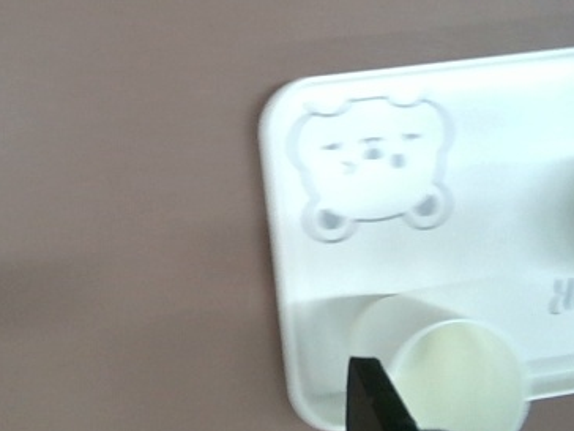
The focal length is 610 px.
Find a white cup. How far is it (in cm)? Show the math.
Location: (454, 368)
Edges: (352, 339), (527, 402)
Size in pixels = √((527 - 352)² + (402 - 339)²) = 186 px
True size ≈ 10.2 cm
Distance from the camera = focal length × true size / size in pixels = 610 × 10.2 / 186 = 33.5 cm
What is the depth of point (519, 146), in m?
0.389
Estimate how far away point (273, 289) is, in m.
0.383
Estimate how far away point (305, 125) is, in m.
0.376
